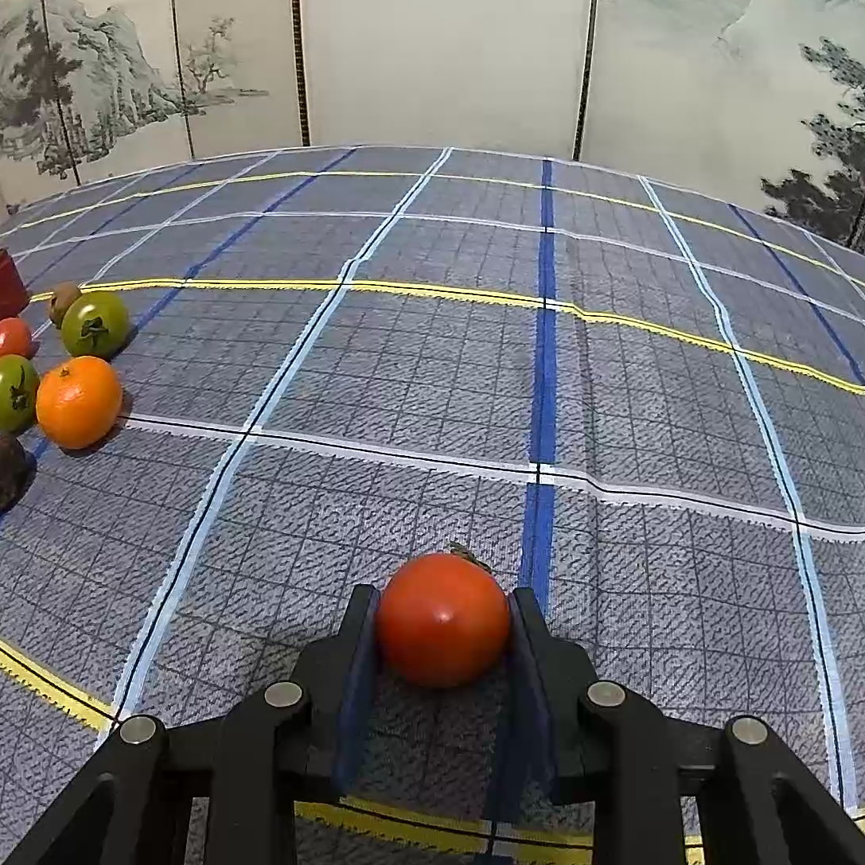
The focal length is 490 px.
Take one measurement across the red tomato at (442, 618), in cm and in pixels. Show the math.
Real size ≈ 3.1 cm
Edge pixels: (442, 552), (442, 688)
Size in the image = 688 − 552 = 136 px
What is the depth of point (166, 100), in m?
0.819
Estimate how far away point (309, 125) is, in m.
0.713
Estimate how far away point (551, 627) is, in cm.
12.4
